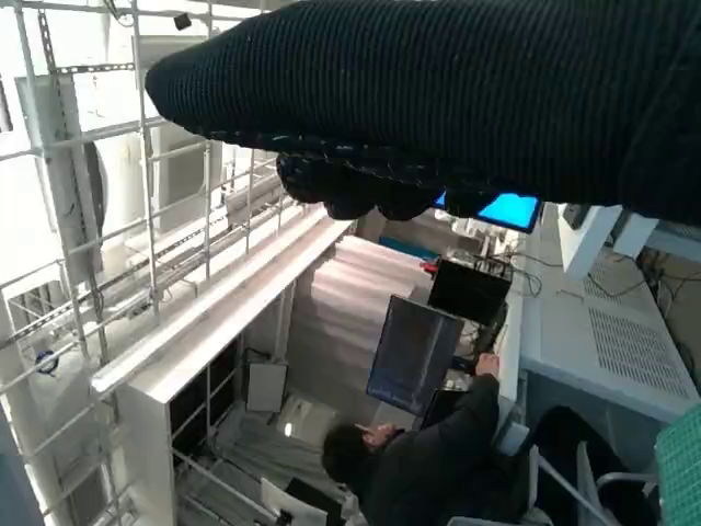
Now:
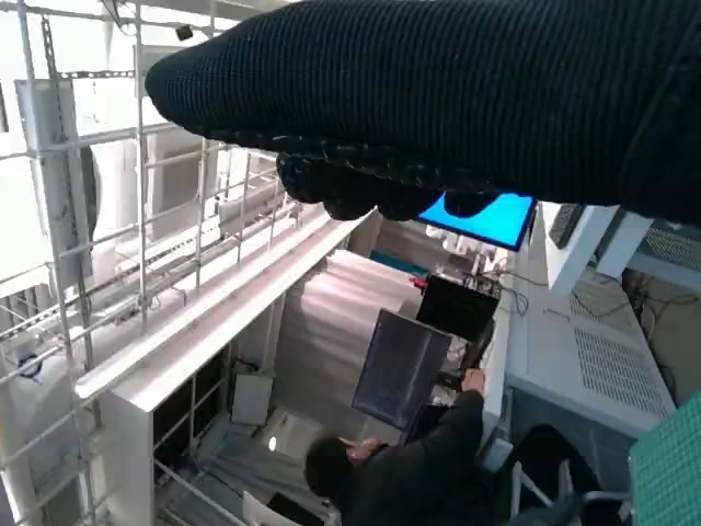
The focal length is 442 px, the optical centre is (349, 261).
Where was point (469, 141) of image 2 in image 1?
on the gripper
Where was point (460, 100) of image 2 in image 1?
on the gripper
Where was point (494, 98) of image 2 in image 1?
on the gripper
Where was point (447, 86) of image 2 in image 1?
on the gripper
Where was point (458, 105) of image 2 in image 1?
on the gripper
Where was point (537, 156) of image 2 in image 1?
on the gripper
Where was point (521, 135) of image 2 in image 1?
on the gripper
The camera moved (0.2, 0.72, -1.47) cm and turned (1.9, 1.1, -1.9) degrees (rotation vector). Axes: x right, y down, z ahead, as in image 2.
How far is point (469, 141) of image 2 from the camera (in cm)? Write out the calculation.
Same point in image 1: it moves with the camera, so can't triangulate
Depth: about 6.1 cm
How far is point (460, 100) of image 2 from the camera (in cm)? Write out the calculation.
Same point in image 1: it moves with the camera, so can't triangulate
Depth: about 6.0 cm
